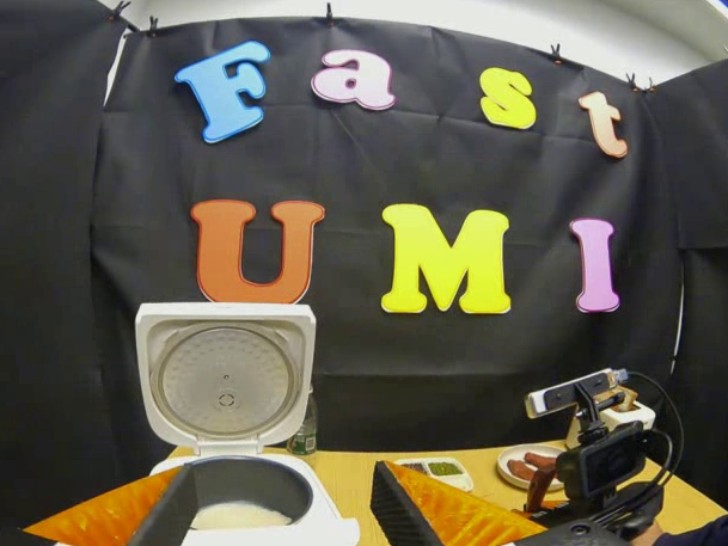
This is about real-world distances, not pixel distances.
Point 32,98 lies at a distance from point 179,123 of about 38.3 cm.
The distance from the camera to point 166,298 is 75.6 cm.
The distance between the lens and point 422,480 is 12.0 cm.
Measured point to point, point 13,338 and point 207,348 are 46.6 cm apart.
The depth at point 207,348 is 41.5 cm.
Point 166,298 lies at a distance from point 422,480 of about 78.3 cm.
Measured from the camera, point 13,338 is 47.7 cm away.
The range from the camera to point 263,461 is 43.8 cm.
